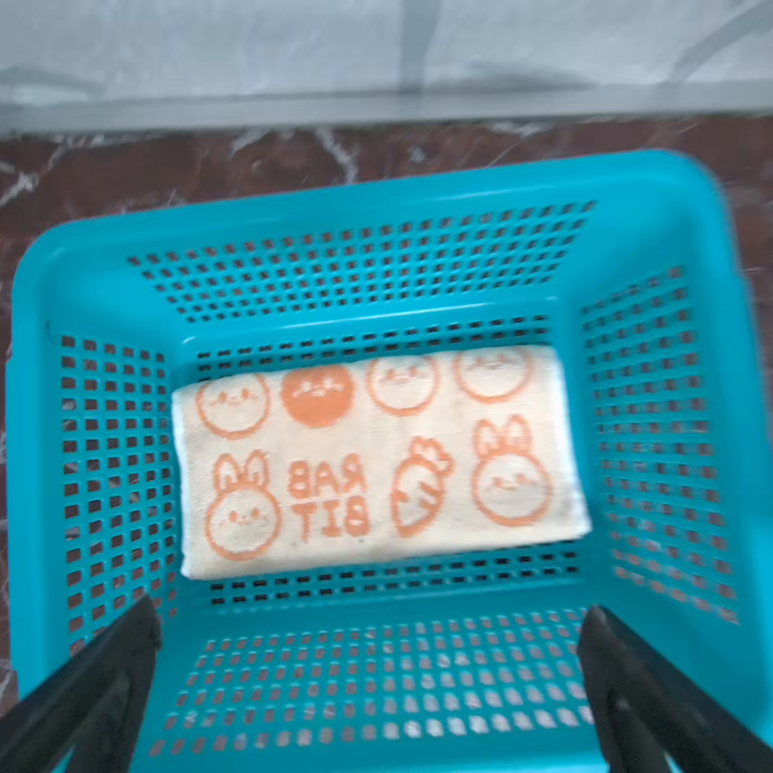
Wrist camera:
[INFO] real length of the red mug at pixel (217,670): not in the image
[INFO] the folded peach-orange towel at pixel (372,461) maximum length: 10 in
